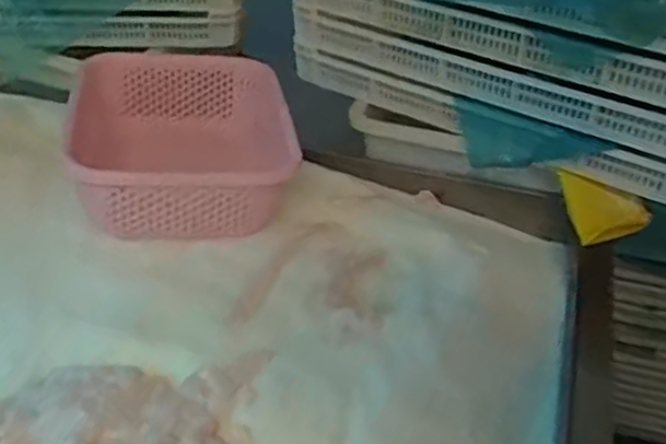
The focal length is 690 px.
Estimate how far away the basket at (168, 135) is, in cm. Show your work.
Edges: (64, 151), (301, 151)
Physical span ≈ 29.2 cm
Apparent span = 301 − 64 = 237 px
Distance = focal length × physical span / apparent span = 690 × 29.2 / 237 = 85.0 cm
